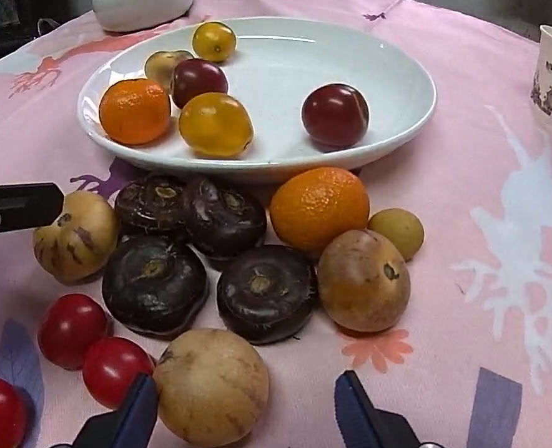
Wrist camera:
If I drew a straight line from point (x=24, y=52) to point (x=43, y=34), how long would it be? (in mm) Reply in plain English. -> Looks like 890 millimeters.
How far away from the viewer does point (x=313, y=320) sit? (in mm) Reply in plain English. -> Somewhere near 160 millimeters.
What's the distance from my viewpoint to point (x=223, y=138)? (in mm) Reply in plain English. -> It's roughly 205 millimeters from the lens.
